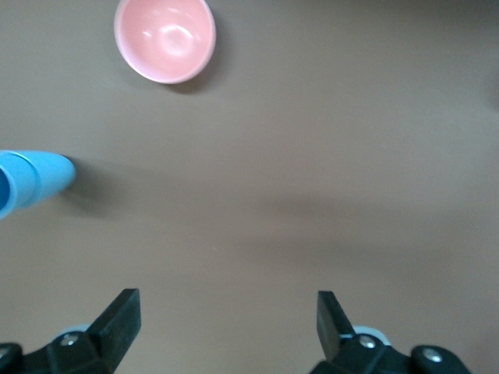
Question: in my own camera frame should I move up or down so I'm pointing straight at the matte light-blue cup
[a] up
[b] down
Answer: [a]

Question: How far away from the fingertips is the pink bowl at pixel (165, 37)?
[a] 251 millimetres
[b] 745 millimetres
[c] 145 millimetres
[d] 432 millimetres
Answer: [d]

Question: For alignment with the matte light-blue cup, would you move the gripper left or right?
[a] left
[b] right
Answer: [a]

